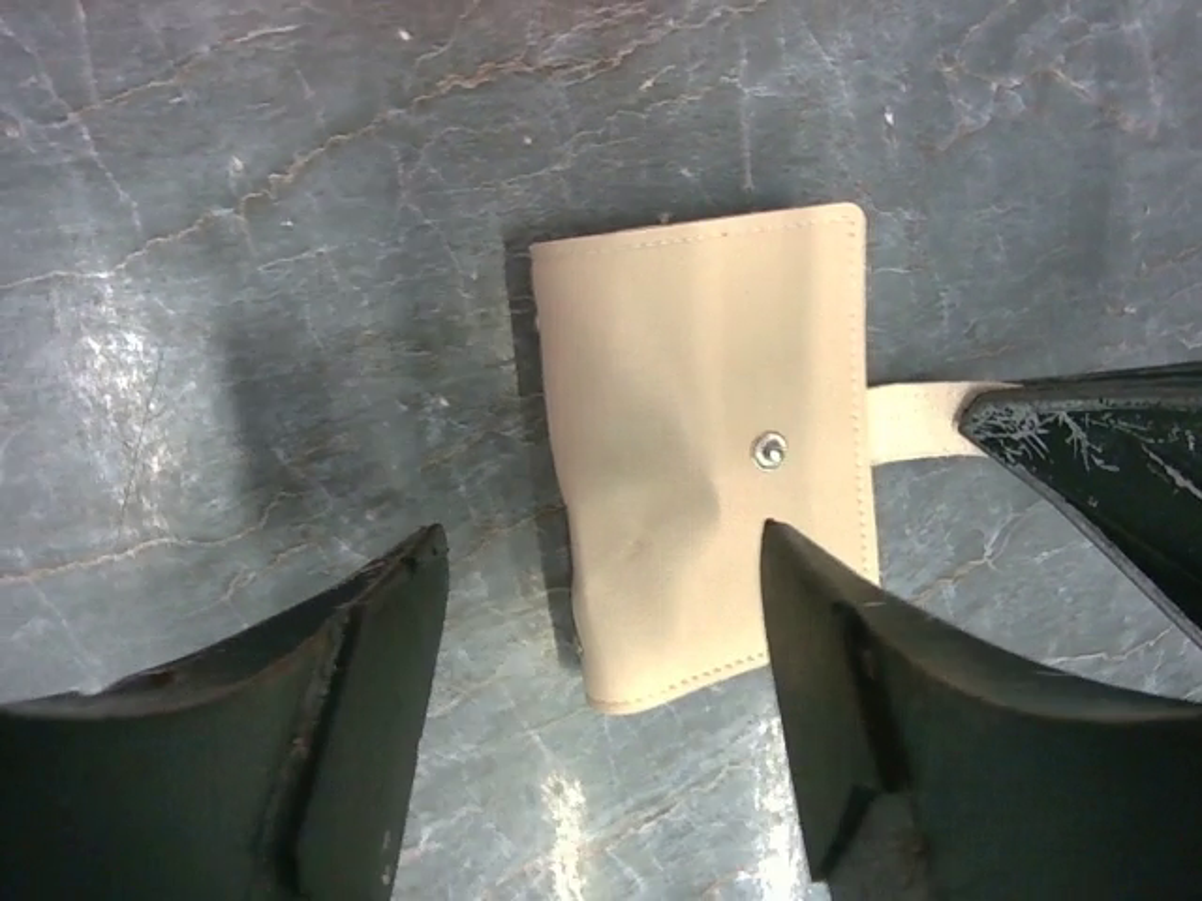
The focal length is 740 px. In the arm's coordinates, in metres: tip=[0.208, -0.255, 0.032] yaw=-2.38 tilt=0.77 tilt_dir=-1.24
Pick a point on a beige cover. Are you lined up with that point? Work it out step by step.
Beige cover: pixel (695, 336)
Spot straight below the gripper: (587, 538)
Gap right in the image ≈ 0.022 m
Gap up in the image ≈ 0.042 m
Image right, in the arm's axes = (cos(yaw), sin(yaw)) = (cos(-2.38), sin(-2.38)) = (-0.724, -0.690)
Image up, in the arm's axes = (-sin(yaw), cos(yaw)) = (0.690, -0.724)
Move = gap right * image right + gap up * image up = 0.022 * (-0.724, -0.690) + 0.042 * (0.690, -0.724) = (0.013, -0.046) m
Goal = tip + move = (0.208, -0.255) + (0.013, -0.046) = (0.221, -0.301) m
Distance to move = sqrt(0.013^2 + (-0.046)^2) = 0.048 m
Lined up (within 0.02 m)? 0.048 >= 0.02, so no
